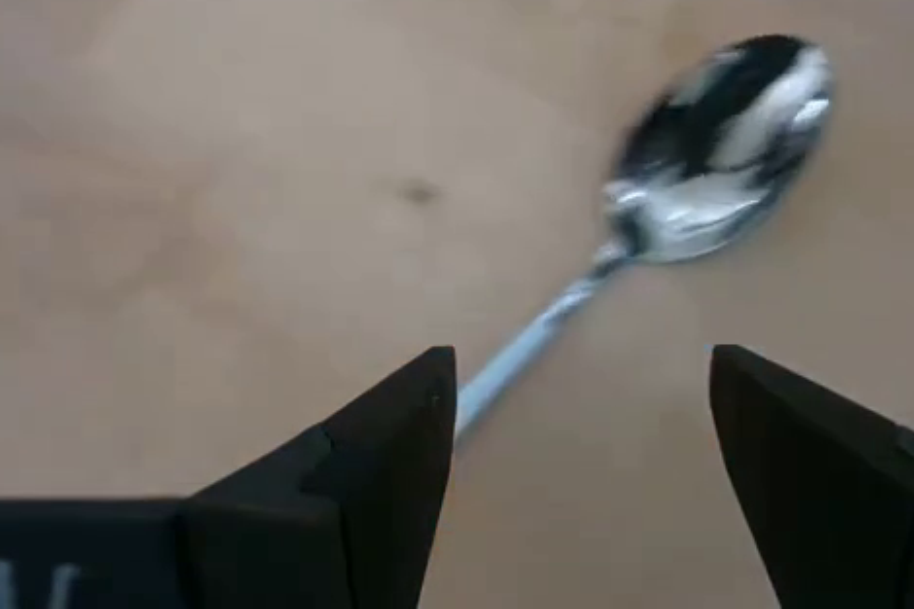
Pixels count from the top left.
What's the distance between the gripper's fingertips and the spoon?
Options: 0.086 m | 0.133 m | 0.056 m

0.056 m

